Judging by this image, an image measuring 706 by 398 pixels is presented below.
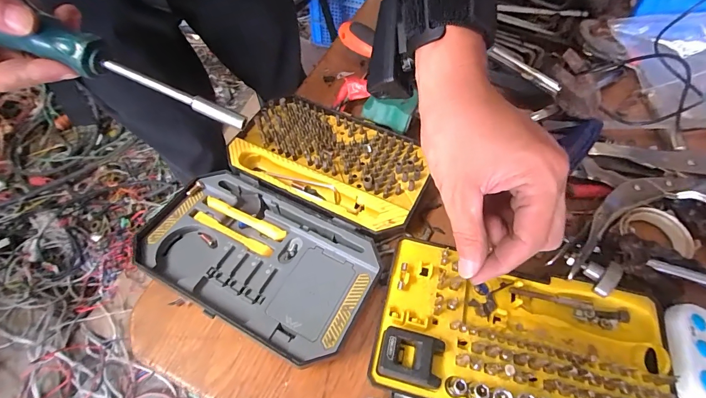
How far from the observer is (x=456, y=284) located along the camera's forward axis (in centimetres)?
26.1

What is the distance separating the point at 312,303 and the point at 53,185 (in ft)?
4.680

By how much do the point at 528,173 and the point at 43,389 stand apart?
3.970ft

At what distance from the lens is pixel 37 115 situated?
4.582 feet

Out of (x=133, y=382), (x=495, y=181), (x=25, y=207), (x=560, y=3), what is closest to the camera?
(x=495, y=181)

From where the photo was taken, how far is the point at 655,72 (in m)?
0.382

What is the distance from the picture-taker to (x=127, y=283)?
39.12 inches

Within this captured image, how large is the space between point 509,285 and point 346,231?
0.130 meters

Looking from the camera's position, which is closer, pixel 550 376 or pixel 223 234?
pixel 550 376

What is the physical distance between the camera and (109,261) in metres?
1.077

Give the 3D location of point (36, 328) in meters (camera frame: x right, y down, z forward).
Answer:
(-0.860, 0.352, 0.943)

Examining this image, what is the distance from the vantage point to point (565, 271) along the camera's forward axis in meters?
0.260

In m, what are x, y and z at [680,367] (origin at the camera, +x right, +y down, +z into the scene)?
(0.208, 0.107, 0.226)

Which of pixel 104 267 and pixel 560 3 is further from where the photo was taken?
pixel 104 267

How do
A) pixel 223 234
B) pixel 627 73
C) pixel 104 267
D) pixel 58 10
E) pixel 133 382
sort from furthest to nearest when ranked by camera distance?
pixel 104 267
pixel 133 382
pixel 627 73
pixel 223 234
pixel 58 10

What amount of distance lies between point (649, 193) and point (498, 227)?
0.593 ft

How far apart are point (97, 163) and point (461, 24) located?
146.9cm

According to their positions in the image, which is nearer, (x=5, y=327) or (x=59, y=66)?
(x=59, y=66)

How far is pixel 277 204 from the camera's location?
30.4 centimetres

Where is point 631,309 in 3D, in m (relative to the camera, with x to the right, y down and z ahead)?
(0.201, 0.080, 0.256)

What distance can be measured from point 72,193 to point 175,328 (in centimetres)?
126.5

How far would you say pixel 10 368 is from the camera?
911 millimetres

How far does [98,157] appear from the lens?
1293 millimetres
